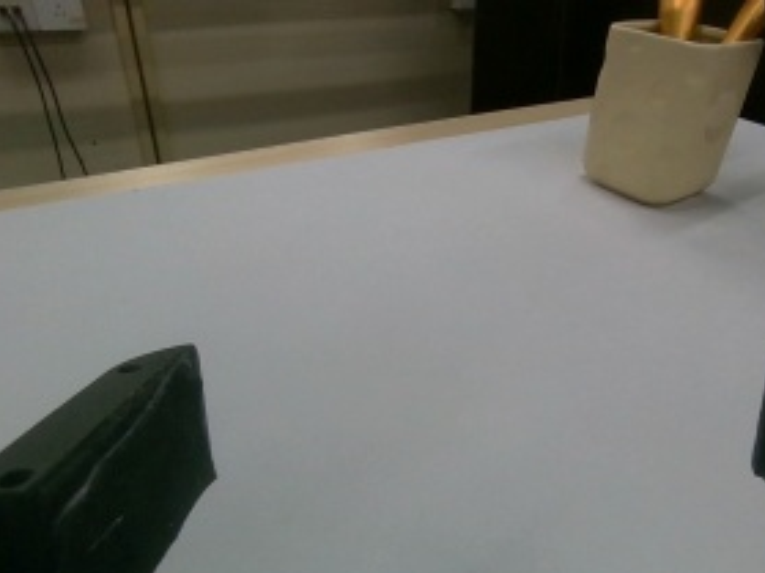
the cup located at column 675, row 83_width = 9.6 centimetres
